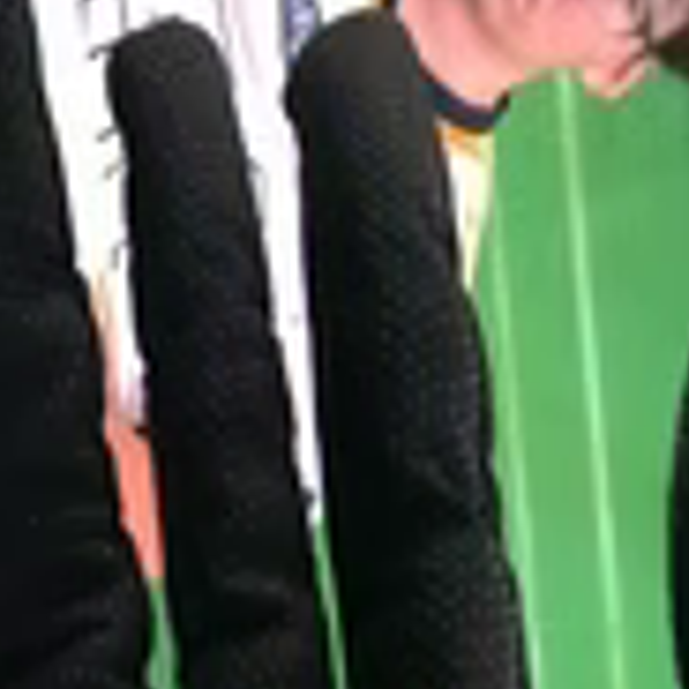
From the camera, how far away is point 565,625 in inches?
51.40

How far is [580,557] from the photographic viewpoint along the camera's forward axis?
131.0 cm

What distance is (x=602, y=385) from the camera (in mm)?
1322

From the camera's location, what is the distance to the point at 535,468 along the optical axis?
4.306 feet

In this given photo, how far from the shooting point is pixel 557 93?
1.33 meters

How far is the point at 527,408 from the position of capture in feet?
4.31

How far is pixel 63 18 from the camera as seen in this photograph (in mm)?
745
